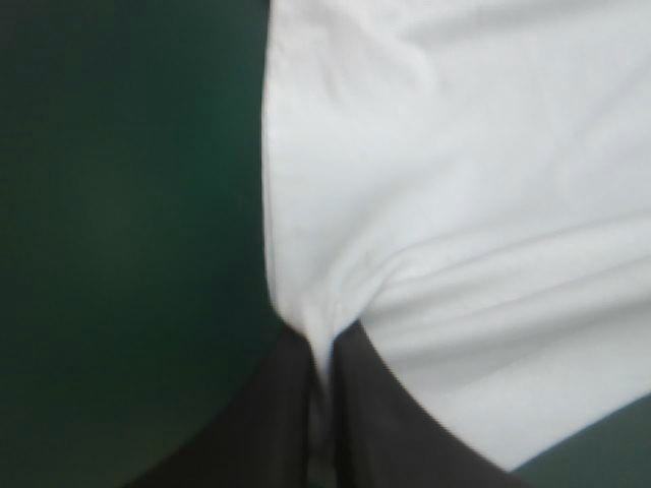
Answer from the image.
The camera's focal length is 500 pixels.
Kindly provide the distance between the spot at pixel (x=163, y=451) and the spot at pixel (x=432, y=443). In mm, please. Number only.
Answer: 209
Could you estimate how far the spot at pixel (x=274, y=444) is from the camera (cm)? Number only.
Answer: 7
